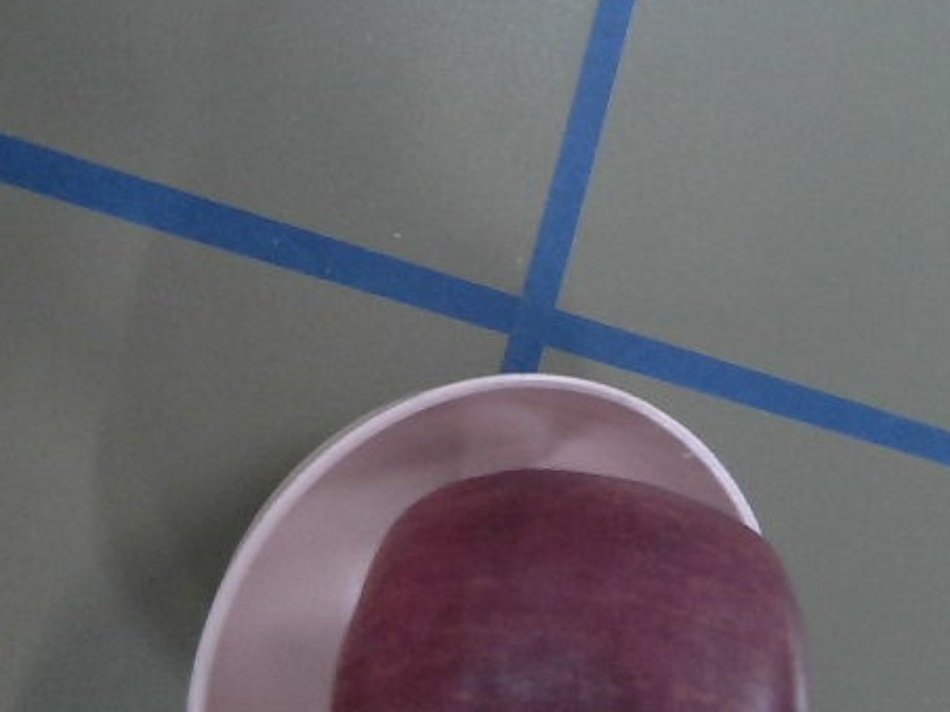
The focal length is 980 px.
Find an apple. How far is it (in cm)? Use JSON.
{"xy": [555, 608], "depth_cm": 15.5}
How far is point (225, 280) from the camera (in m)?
0.222
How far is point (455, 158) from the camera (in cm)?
24.0
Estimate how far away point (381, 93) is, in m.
0.234
